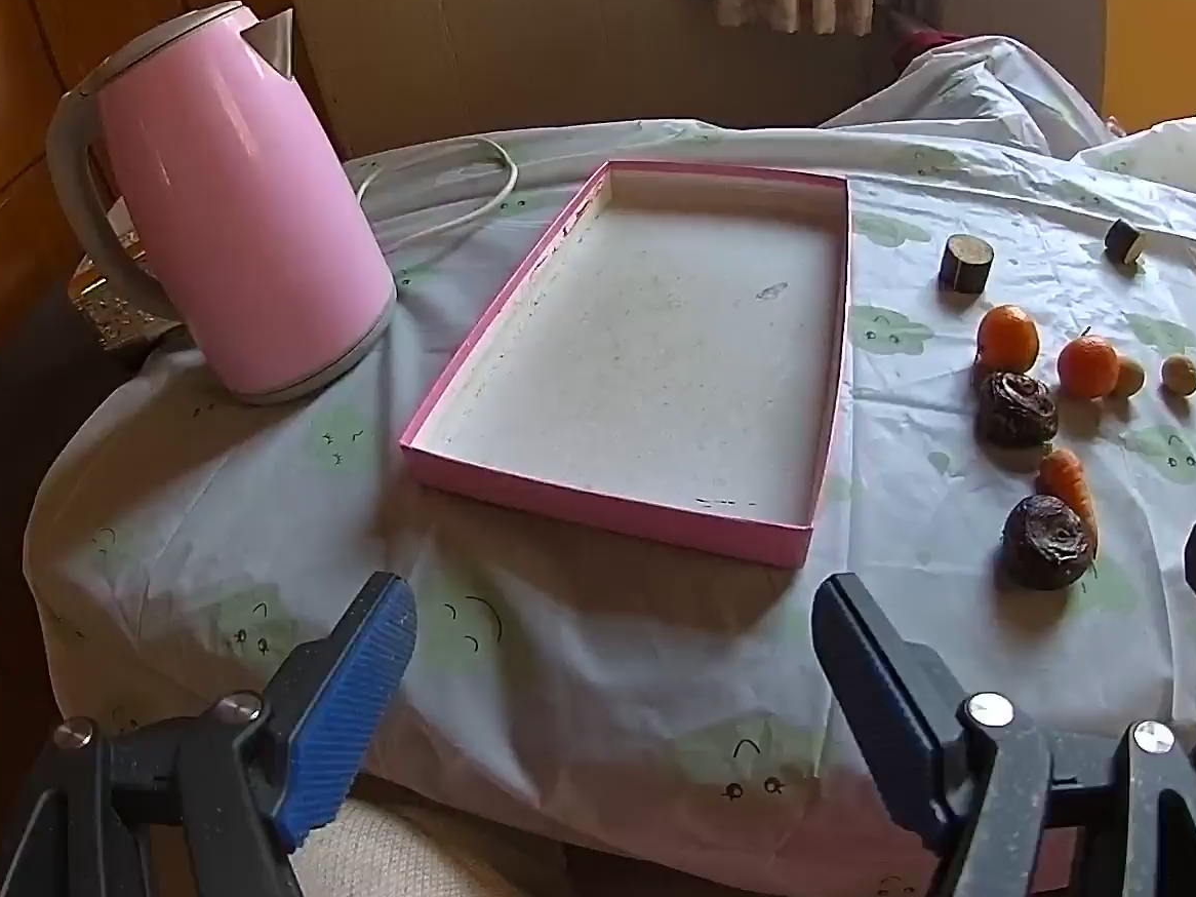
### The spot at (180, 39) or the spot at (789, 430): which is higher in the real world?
The spot at (180, 39).

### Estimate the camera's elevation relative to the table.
Approx. 0.234 m.

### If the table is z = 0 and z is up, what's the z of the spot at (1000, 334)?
Approx. 0.025 m.

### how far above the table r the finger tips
Approx. 0.117 m.

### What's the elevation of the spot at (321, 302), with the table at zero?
Approx. 0.051 m.

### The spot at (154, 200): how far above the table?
Approx. 0.153 m.

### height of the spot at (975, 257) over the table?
Approx. 0.019 m.

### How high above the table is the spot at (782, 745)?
Approx. 0.000 m.

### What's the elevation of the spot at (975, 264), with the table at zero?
Approx. 0.018 m.

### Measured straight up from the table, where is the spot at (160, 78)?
Approx. 0.216 m.

